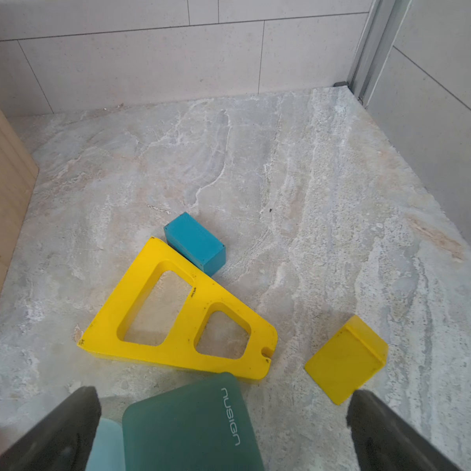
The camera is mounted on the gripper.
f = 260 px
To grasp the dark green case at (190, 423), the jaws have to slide left.
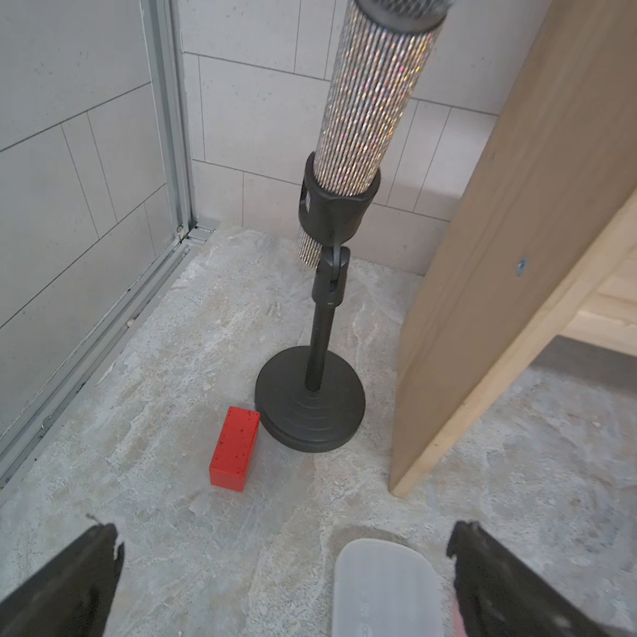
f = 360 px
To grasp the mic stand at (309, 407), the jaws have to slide right.
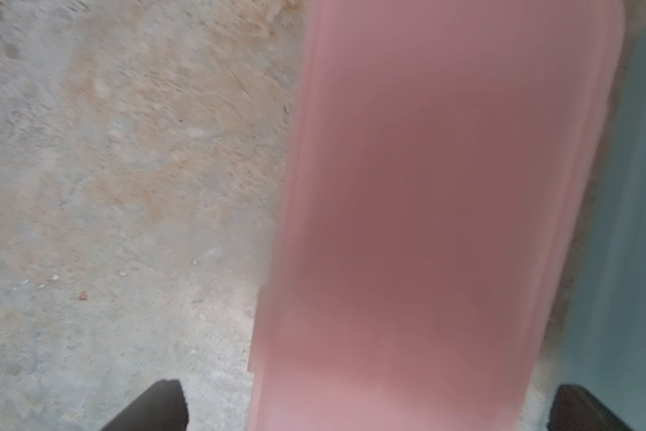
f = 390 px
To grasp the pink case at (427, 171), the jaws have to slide right.
